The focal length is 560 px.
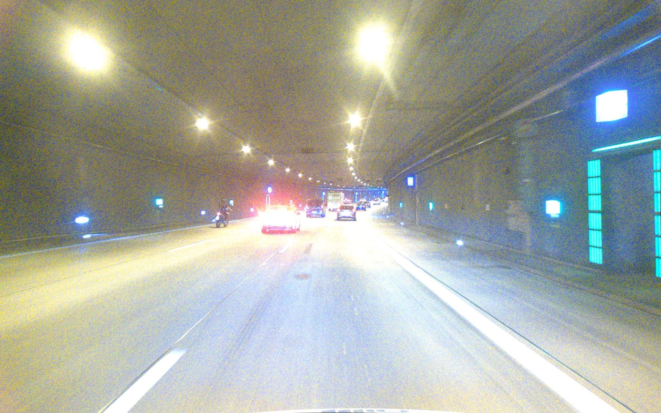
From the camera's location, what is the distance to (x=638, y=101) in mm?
10259

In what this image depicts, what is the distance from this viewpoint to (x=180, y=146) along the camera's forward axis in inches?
1333

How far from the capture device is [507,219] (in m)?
18.1

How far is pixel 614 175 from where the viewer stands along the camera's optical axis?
1174 centimetres

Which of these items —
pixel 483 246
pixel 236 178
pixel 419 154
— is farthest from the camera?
pixel 236 178

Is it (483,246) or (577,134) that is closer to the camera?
(577,134)

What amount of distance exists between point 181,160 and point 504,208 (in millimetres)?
24992

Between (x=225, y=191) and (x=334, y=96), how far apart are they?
107ft

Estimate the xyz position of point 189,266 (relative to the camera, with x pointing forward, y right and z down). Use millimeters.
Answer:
(13231, -3486, 1447)

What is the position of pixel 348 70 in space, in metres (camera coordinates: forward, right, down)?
(15.85, 0.37, -3.60)

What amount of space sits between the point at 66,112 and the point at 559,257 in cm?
1755

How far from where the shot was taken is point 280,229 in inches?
1100

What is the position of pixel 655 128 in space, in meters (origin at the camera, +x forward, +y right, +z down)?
(9.80, 5.64, -1.25)

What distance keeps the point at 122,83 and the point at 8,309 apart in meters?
10.3

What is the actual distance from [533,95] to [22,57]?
12959 millimetres

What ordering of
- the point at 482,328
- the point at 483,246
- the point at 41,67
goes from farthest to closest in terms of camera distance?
1. the point at 483,246
2. the point at 41,67
3. the point at 482,328

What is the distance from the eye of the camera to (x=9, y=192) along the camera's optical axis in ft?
59.0

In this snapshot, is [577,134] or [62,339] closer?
[62,339]

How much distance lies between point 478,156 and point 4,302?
1722 centimetres

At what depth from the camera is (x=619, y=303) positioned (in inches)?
354

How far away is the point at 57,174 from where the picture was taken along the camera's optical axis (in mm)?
21042

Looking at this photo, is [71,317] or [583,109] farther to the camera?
[583,109]

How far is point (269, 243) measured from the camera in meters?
21.6
